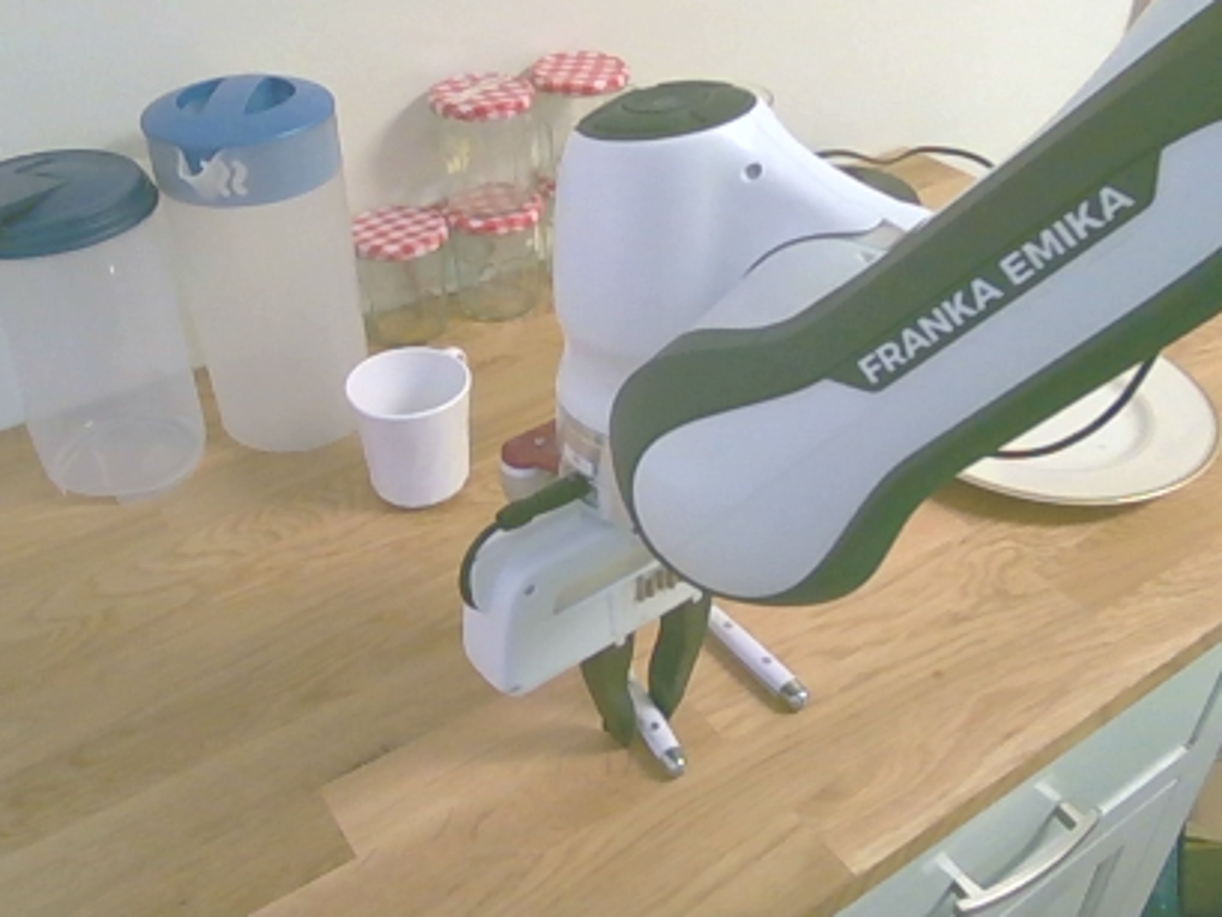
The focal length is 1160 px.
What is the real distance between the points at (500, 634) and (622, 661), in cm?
9.9
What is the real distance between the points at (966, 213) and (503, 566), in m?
0.262
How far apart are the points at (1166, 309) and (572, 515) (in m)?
0.280
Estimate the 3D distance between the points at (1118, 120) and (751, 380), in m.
0.117
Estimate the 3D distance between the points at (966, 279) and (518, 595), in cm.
25.5
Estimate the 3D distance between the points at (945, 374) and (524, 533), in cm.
23.0
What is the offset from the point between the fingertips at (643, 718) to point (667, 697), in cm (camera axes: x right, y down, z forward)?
1.3, -1.2, 0.0
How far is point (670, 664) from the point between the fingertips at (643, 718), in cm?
3.9
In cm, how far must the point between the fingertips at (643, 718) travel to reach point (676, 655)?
4.9
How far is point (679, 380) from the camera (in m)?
0.359
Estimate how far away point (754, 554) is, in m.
0.358
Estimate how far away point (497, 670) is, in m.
0.514
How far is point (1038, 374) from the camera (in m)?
0.306
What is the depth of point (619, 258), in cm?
43.3
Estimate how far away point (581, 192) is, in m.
0.433
